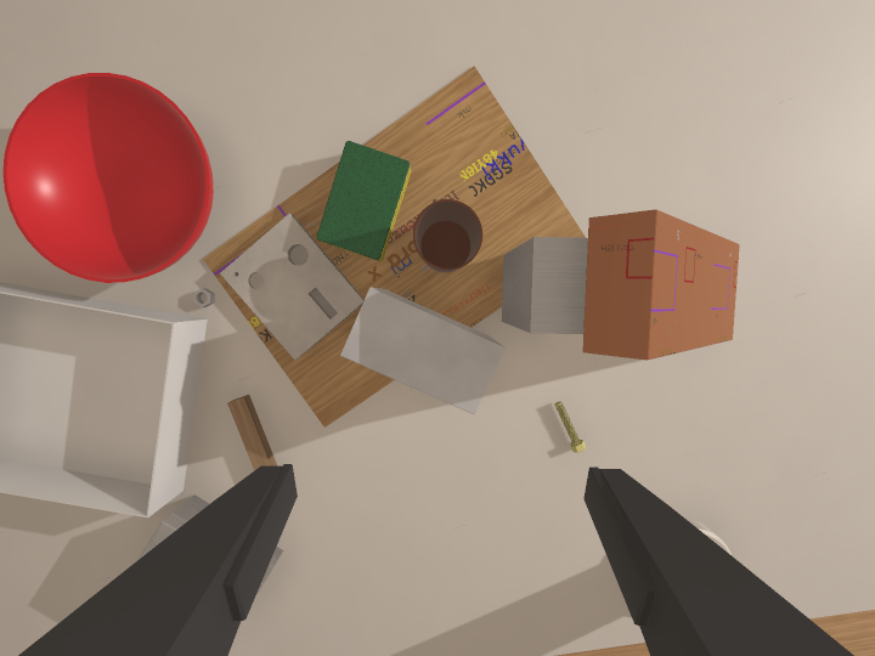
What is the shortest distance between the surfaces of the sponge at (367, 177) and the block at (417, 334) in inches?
1.0
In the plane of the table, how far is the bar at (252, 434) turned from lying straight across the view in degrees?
70
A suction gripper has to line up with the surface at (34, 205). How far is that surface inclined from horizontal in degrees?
65
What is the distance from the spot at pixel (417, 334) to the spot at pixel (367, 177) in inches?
6.2
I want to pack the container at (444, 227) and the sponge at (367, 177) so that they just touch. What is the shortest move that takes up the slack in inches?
1.1
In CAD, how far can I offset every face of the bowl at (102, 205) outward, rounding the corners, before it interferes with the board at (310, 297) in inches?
1.3
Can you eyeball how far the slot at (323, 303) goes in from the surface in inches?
0.4
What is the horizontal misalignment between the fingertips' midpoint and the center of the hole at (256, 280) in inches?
7.1
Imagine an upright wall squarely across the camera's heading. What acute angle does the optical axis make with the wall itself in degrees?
4
